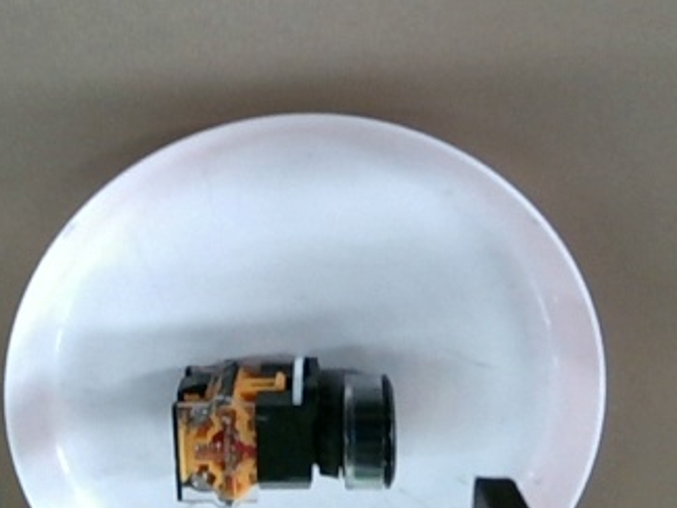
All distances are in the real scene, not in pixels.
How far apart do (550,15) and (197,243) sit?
128mm

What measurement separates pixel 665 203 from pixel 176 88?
0.16 metres

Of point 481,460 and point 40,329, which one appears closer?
point 40,329

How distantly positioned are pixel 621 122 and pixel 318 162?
9.5cm

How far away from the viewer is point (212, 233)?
252 millimetres

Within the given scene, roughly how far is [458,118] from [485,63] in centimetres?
1.8

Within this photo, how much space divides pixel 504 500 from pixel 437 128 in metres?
0.14

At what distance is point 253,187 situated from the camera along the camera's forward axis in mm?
248

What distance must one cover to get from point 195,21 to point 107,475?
151 millimetres

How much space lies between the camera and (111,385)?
0.864 feet

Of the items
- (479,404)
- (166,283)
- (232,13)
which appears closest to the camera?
(232,13)

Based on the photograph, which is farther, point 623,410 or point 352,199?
point 623,410

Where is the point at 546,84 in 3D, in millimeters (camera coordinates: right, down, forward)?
(63, -52, 249)

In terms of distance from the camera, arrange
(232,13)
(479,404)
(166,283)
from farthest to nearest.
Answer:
(479,404) > (166,283) > (232,13)

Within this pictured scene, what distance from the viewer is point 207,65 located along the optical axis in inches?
9.39

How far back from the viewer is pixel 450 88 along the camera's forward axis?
247 millimetres

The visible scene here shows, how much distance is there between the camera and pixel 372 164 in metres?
0.25

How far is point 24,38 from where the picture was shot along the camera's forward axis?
0.760 ft

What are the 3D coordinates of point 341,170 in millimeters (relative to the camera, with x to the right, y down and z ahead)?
(1, -26, 248)

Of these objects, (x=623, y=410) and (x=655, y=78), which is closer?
(x=655, y=78)

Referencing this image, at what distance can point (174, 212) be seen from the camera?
248 millimetres

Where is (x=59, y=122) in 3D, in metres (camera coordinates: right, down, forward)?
(-0.085, -0.040, 0.240)

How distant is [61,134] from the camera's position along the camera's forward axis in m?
0.24
